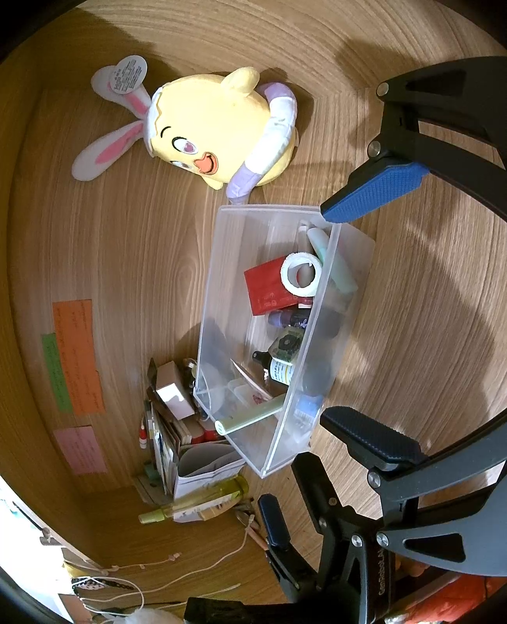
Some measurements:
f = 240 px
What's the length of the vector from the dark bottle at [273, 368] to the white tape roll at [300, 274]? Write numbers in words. four inches
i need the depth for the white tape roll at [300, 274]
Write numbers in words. nine inches
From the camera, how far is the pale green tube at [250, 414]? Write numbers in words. nine inches
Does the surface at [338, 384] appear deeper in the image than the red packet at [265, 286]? no
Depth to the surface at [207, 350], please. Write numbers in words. twelve inches
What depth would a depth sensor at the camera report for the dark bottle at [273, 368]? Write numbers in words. nine inches
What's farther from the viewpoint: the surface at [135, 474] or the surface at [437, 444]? the surface at [135, 474]
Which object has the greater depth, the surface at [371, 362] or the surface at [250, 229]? the surface at [250, 229]
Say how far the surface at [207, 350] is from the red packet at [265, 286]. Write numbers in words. five inches
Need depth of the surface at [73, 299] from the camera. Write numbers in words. eleven inches
